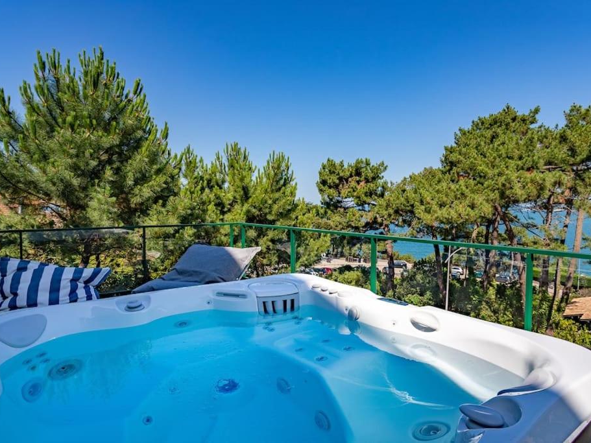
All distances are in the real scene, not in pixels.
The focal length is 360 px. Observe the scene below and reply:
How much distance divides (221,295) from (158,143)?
475cm

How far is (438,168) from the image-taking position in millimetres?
13877

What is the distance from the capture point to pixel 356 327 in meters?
2.55

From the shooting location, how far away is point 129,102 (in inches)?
252

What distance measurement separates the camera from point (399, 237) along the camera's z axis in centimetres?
293

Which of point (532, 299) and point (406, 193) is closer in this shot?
point (532, 299)

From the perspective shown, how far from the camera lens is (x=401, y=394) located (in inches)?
73.0

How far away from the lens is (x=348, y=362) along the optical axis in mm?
2218

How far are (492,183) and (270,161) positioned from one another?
644 cm

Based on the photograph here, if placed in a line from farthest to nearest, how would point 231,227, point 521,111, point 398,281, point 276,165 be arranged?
point 521,111, point 276,165, point 231,227, point 398,281

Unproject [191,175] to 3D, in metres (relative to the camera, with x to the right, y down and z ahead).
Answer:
(-2.26, -1.00, 7.80)

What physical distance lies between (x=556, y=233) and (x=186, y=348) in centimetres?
1090

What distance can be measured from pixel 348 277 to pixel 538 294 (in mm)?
2053

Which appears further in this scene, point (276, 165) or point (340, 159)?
point (340, 159)

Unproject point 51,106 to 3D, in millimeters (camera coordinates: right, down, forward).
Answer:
(-3875, -1836, 5769)

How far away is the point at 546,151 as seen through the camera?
9.69 m

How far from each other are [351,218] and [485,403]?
11.4 meters

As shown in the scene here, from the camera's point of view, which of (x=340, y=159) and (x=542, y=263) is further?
(x=340, y=159)

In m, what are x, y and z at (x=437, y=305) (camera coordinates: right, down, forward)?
(1.27, 0.74, 3.16)

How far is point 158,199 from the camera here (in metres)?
6.64

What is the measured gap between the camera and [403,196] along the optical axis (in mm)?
11791

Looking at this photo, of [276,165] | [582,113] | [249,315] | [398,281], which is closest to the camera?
[249,315]

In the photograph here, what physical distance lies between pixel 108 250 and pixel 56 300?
1679mm
